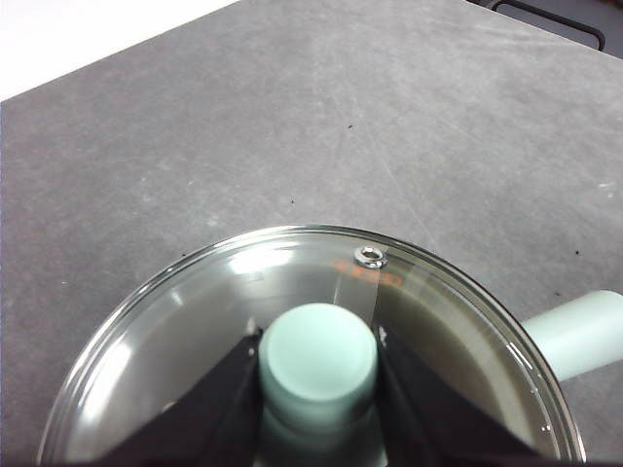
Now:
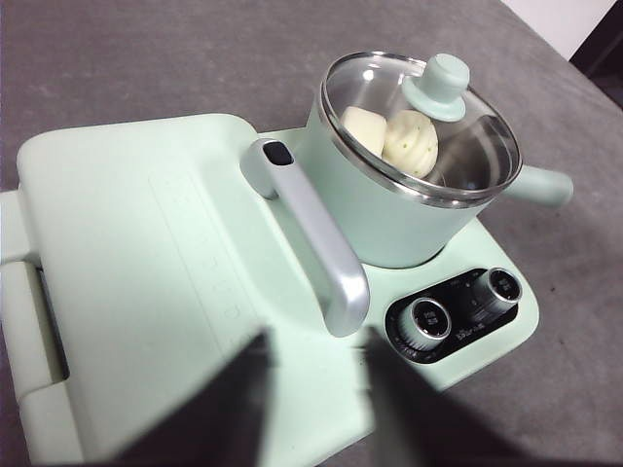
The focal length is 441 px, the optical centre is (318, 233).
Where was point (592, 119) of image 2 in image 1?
[544, 71]
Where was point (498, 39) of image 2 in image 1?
[387, 18]
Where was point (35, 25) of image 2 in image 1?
out of view
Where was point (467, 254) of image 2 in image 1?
out of view
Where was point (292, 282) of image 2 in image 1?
out of view
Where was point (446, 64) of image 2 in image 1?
[306, 341]
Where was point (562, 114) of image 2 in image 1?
[506, 84]
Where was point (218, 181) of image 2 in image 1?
out of view
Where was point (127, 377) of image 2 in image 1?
out of view
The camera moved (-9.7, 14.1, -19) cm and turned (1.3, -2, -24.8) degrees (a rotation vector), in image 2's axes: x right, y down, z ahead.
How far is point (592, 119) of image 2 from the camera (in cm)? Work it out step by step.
Same point in image 1: (544, 71)
Lens distortion: small
With the camera's turn undone = (544, 71) rotated by (-1.3, 2, 24.8) degrees = (608, 193)
Parallax in y = 193 - 119 = 74 px
Pixels from centre = 193 - 233 = -40 px
Depth = (focal length * move down - pixels from centre * move ahead) / parallax = (441 * 14.1 - (-40) * (-19)) / 74 = (6218.1 - 760) / 74 = 5458.1 / 74 = 73.8 cm
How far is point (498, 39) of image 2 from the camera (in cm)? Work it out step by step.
Same point in image 1: (387, 18)
Lens distortion: small
With the camera's turn undone = (387, 18) rotated by (-1.3, 2, 24.8) degrees = (484, 80)
Parallax in y = 80 - 39 = 41 px
Pixels from centre = 80 - 233 = -153 px
Depth = (focal length * move down - pixels from centre * move ahead) / parallax = (441 * 14.1 - (-153) * (-19)) / 41 = (6218.1 - 2907) / 41 = 3311.1 / 41 = 80.8 cm
